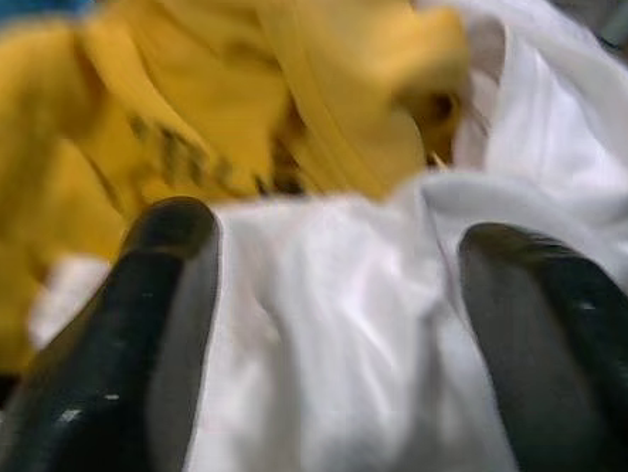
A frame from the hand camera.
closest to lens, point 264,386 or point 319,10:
Point 264,386
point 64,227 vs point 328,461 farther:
Point 64,227
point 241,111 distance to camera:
18.9 cm
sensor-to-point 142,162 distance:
19.6 cm
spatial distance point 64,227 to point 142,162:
3.4 cm
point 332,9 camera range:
18.0 cm
